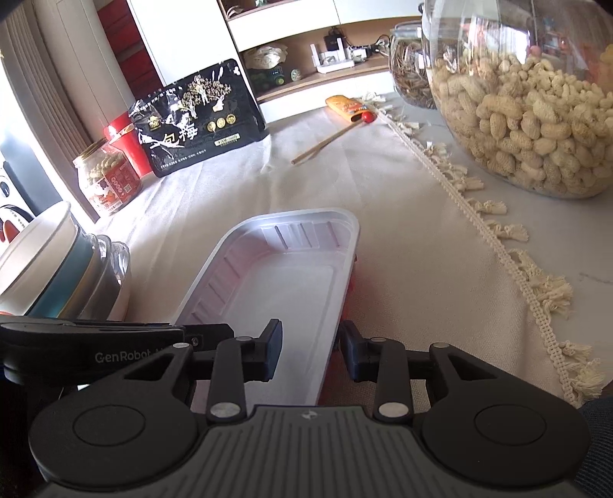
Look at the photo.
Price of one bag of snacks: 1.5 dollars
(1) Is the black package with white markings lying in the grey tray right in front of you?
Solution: No, the black package is beyond the tray, near the back of the table.
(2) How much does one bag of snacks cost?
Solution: 1.5 dollars
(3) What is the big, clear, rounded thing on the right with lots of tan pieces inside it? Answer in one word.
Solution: Jar
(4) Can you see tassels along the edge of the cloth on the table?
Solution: Yes, tassels run along the right edge of the cloth.
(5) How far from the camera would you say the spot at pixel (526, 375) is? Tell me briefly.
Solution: Its depth is about 122 millimeters.
